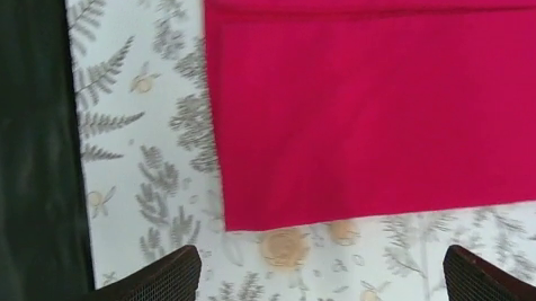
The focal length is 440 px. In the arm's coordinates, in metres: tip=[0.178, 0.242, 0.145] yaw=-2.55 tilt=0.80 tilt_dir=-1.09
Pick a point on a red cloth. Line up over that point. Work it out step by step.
Red cloth: at (412, 65)
Going straight down, the gripper lands at: (300, 214)
Error right in the picture: about 0.068 m
Error up in the picture: about 0.088 m
Picture right, in the arm's axes = (cos(yaw), sin(yaw)) = (cos(-2.55), sin(-2.55)) = (-0.830, -0.558)
Picture up, in the arm's axes = (-sin(yaw), cos(yaw)) = (0.558, -0.830)
Move = error right * picture right + error up * picture up = 0.068 * (-0.830, -0.558) + 0.088 * (0.558, -0.830) = (-0.007, -0.111) m
Goal = tip + move = (0.178, 0.242) + (-0.007, -0.111) = (0.171, 0.131) m
Distance to move = sqrt((-0.007)^2 + (-0.111)^2) = 0.111 m
Lined up before the move (within 0.02 m)? 0.111 >= 0.02, so no
